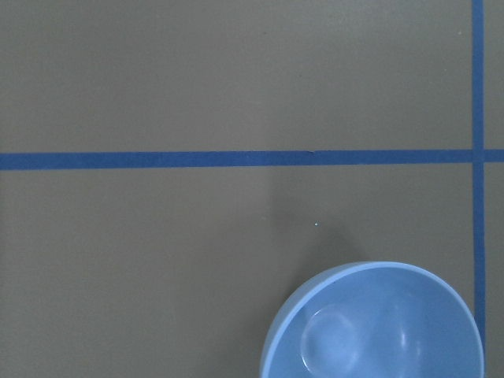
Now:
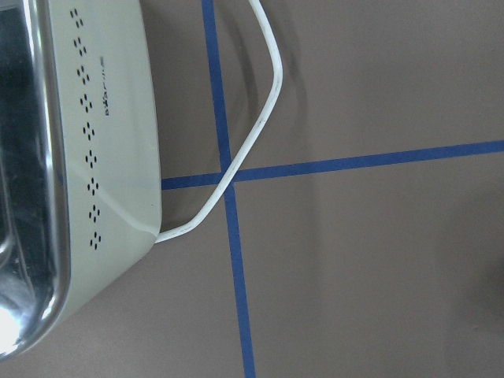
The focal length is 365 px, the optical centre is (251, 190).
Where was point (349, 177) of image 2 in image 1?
[61, 184]
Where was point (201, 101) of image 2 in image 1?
out of view
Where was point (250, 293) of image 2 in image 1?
out of view
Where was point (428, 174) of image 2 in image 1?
[177, 189]
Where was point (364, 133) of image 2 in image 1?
[88, 123]
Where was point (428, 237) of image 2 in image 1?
[174, 275]
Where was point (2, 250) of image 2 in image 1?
out of view
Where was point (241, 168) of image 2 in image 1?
out of view
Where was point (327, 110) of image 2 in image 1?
[34, 84]
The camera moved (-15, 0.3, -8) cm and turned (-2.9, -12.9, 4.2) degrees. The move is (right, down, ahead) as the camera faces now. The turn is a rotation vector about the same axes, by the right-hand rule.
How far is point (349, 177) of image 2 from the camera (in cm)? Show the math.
Match in image 1: (61, 184)
Lens distortion: small
Corrected for the turn = (61, 184) rotated by (2.9, 12.9, -4.2) degrees = (155, 177)
Disparity in x = 155 - 349 = -194 px
Pixels from centre = 155 - 251 = -96 px
Depth = (focal length * move right - pixels from centre * move ahead) / disparity = (365 * (-15) - (-96) * (-8)) / (-194) = (-5475 - 768) / (-194) = -6243 / (-194) = 32.2 cm
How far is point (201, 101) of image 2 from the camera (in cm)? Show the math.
Match in image 1: out of view, so can't triangulate
Depth ≈ 32.1 cm
